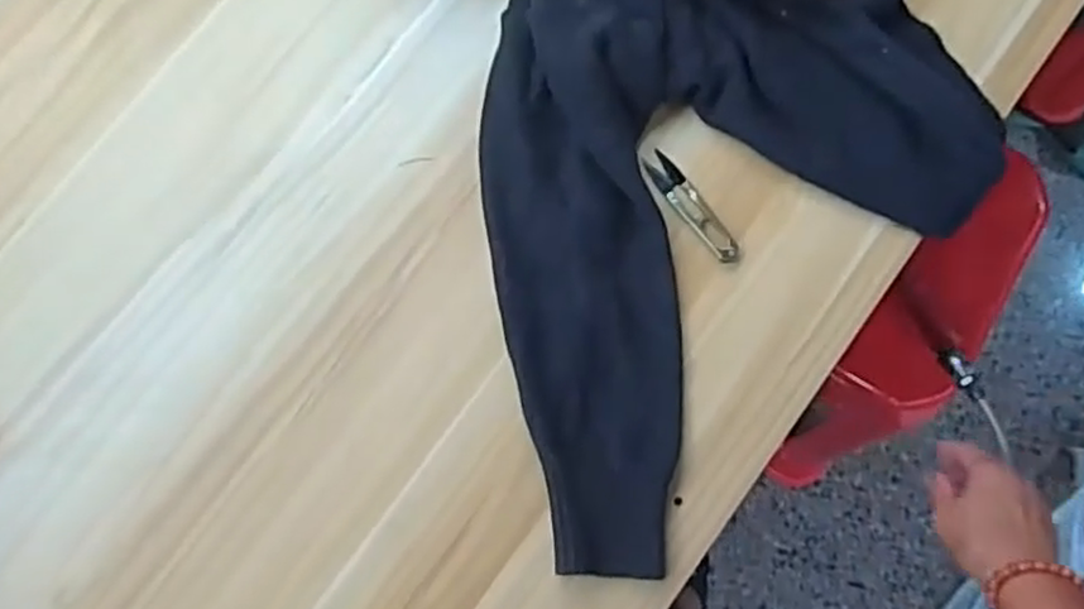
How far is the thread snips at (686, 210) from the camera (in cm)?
65.2
